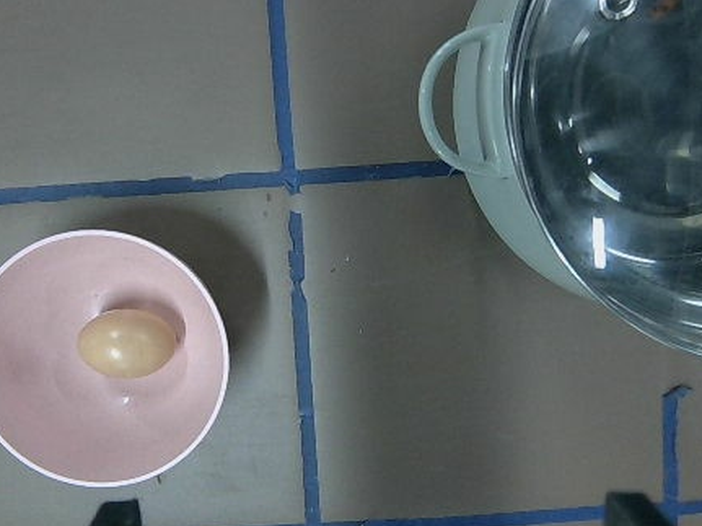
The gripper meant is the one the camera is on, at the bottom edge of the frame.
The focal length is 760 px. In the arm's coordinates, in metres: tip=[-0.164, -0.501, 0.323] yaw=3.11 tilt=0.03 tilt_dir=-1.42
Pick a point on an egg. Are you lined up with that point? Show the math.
Egg: at (126, 342)
Spot straight below the gripper: (335, 295)
Offset right in the picture ~ -0.126 m
Offset up in the picture ~ -0.021 m
Picture right, in the arm's axes = (cos(yaw), sin(yaw)) = (cos(3.11), sin(3.11)) = (-1.000, 0.032)
Picture up, in the arm's axes = (-sin(yaw), cos(yaw)) = (-0.032, -1.000)
Move = offset right * picture right + offset up * picture up = -0.126 * (-1.000, 0.032) + (-0.021) * (-0.032, -1.000) = (0.127, 0.017) m
Goal = tip + move = (-0.164, -0.501) + (0.127, 0.017) = (-0.037, -0.484) m
Length of the move = sqrt(0.127**2 + 0.017**2) = 0.128 m
Lined up (within 0.02 m)? 0.128 >= 0.02, so no
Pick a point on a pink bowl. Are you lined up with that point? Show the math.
Pink bowl: at (85, 427)
Spot straight below the gripper: (335, 295)
Offset right in the picture ~ -0.157 m
Offset up in the picture ~ -0.076 m
Picture right, in the arm's axes = (cos(yaw), sin(yaw)) = (cos(3.11), sin(3.11)) = (-1.000, 0.032)
Picture up, in the arm's axes = (-sin(yaw), cos(yaw)) = (-0.032, -1.000)
Move = offset right * picture right + offset up * picture up = -0.157 * (-1.000, 0.032) + (-0.076) * (-0.032, -1.000) = (0.159, 0.071) m
Goal = tip + move = (-0.164, -0.501) + (0.159, 0.071) = (-0.005, -0.430) m
Length of the move = sqrt(0.159**2 + 0.071**2) = 0.174 m
Lined up (within 0.02 m)? 0.174 >= 0.02, so no
